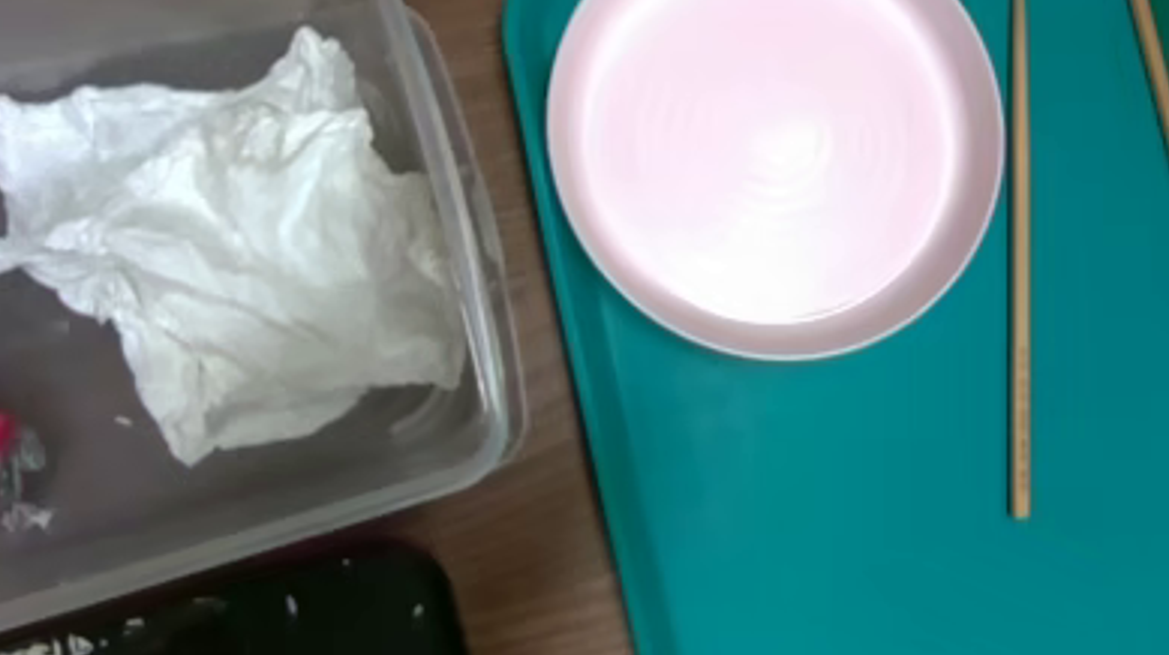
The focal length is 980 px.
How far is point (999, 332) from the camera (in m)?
0.423
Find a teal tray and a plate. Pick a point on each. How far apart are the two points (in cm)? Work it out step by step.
Teal tray: pixel (909, 653), depth ≈ 40.8 cm
Plate: pixel (773, 109), depth ≈ 40.9 cm
Difference across the image ≈ 23.5 cm
Depth difference = 40.9 − 40.8 = 0.1 cm
Total distance = √(difference across the image² + depth difference²) = √(23.5² + 0.1²) = 23.5 cm
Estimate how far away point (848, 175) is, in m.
0.412
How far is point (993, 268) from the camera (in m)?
0.425
